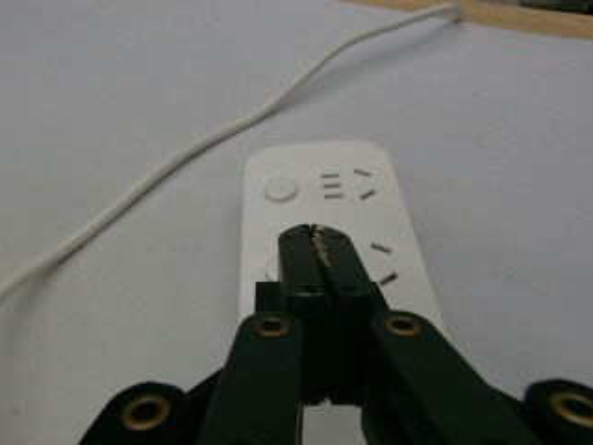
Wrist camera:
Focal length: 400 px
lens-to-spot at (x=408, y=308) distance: 5.4 inches
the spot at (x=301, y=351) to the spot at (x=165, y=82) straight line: 11.3 inches
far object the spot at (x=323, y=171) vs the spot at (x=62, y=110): the spot at (x=62, y=110)
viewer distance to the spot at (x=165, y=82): 11.8 inches
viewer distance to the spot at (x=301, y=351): 2.5 inches
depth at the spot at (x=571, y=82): 10.8 inches
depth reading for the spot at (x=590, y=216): 7.9 inches
